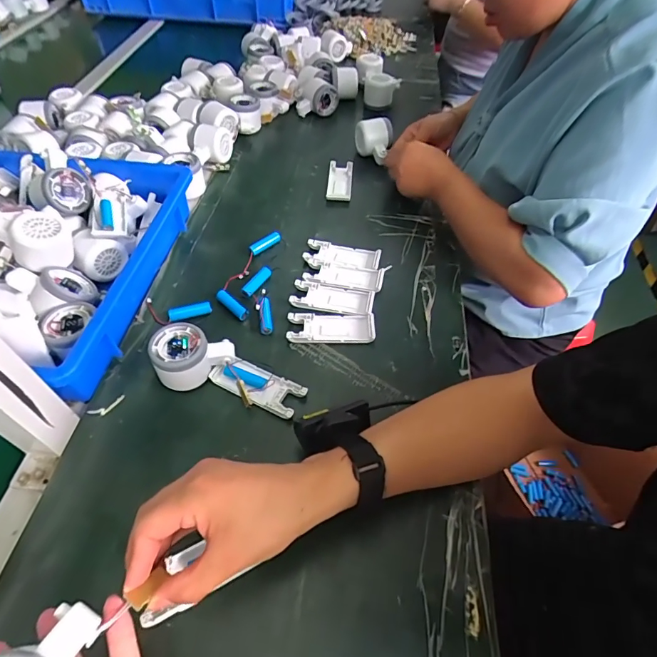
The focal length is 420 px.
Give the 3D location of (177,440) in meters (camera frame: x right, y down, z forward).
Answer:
(-0.153, 0.113, 0.430)

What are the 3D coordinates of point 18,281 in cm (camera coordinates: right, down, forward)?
(-34.3, -5.2, 46.8)

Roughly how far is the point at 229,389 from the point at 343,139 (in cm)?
56.2

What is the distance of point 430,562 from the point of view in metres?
0.358

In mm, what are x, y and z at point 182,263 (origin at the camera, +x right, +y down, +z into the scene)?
(-203, -90, 587)

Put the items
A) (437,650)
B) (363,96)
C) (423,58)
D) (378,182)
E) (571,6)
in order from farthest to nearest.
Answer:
1. (423,58)
2. (363,96)
3. (378,182)
4. (571,6)
5. (437,650)

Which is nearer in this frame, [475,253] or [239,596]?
[239,596]

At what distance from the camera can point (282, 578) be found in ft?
1.167

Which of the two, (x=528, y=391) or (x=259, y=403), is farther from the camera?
(x=259, y=403)

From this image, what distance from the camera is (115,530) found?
36.1cm

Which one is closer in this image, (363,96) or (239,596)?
(239,596)

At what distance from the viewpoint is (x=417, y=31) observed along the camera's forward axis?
1158 millimetres

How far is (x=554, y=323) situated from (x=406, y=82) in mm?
626

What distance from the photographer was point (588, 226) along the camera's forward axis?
0.463 meters

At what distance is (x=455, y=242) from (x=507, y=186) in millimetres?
98

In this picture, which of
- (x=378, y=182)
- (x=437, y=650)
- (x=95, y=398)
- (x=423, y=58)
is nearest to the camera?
(x=437, y=650)

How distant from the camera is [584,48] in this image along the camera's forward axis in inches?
19.33

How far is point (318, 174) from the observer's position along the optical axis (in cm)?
74.2

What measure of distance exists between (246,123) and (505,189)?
0.493m

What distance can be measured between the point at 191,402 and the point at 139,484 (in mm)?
96

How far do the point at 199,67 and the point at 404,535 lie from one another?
0.989 meters

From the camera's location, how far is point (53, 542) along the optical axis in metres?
0.358

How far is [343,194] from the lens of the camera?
0.688 m
